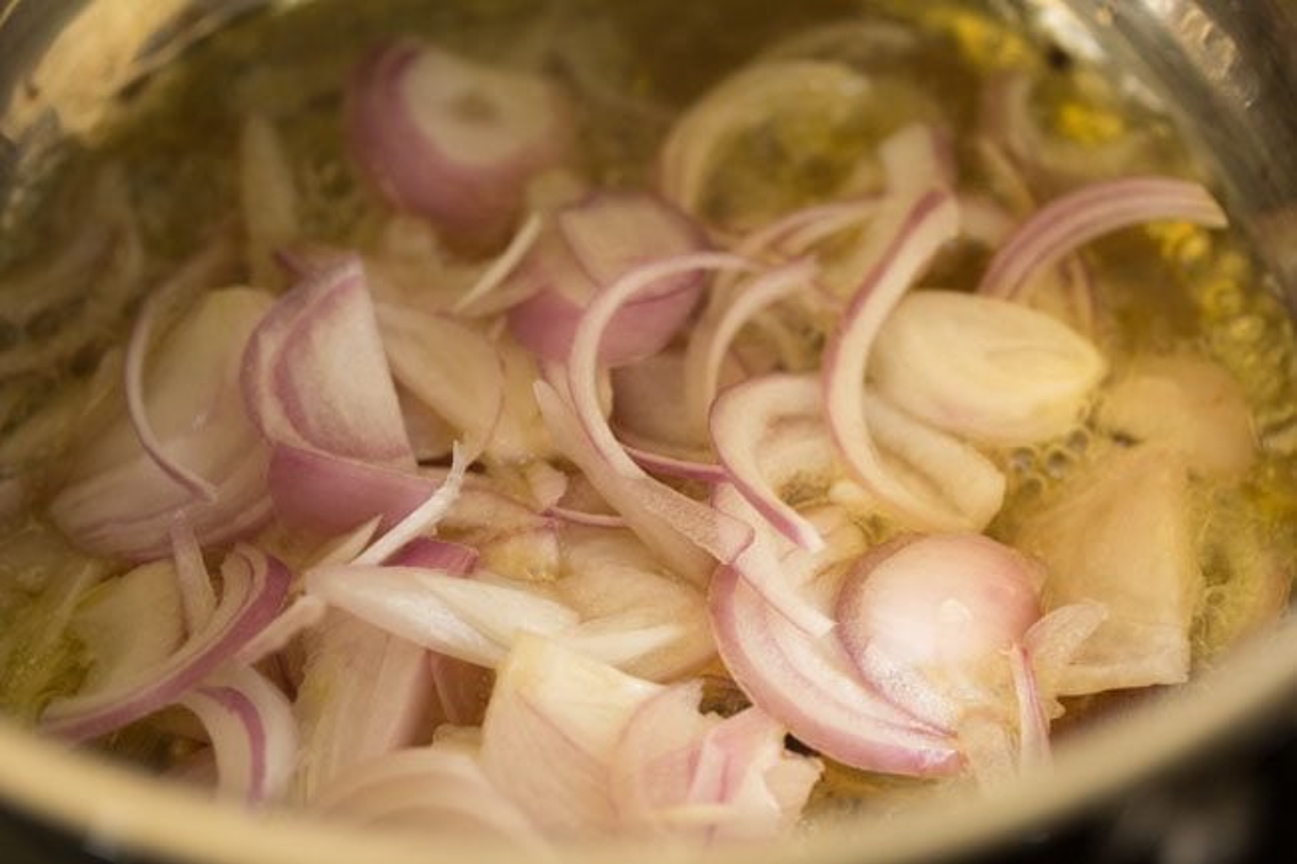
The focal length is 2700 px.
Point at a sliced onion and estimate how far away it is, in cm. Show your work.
Pixel: (857, 348)
Edge pixels: (868, 487), (900, 200)
Size in the image = sqrt((900 - 868)^2 + (487 - 200)^2) = 289 px
Actual size ≈ 3.3 cm
Distance = focal length * actual size / size in the image = 2700 * 3.3 / 289 = 30.8 cm
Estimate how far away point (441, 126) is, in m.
0.33
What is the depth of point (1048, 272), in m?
0.32
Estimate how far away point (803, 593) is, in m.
0.28
